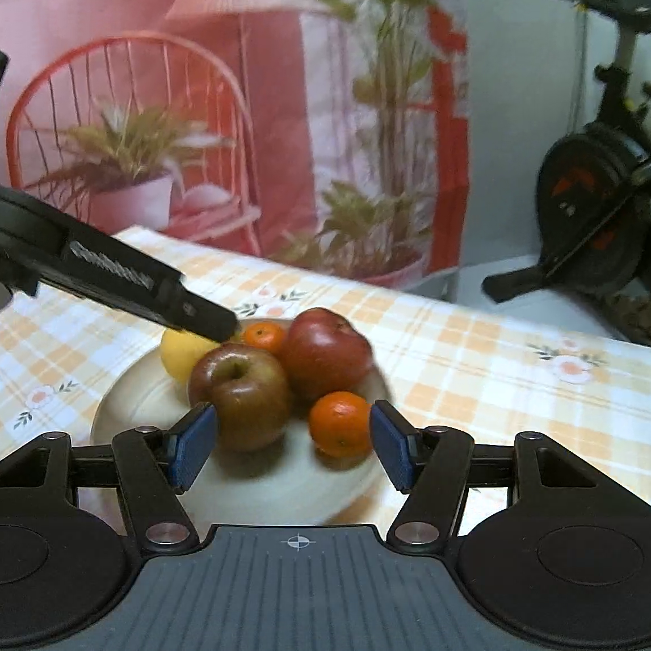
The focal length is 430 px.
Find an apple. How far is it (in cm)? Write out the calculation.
Pixel: (238, 378)
Opposite edges: (211, 351), (275, 440)
Apparent size = sqrt((275 - 211)^2 + (440 - 351)^2) = 110 px
Physical size: about 6.4 cm
Distance = focal length * physical size / apparent size = 430 * 6.4 / 110 = 25.0 cm
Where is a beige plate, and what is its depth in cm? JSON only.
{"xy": [276, 485], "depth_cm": 23.5}
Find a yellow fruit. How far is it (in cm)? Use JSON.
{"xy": [181, 349], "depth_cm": 28.1}
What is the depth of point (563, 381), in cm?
27.6
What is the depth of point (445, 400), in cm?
28.2
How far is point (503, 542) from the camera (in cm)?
5.1
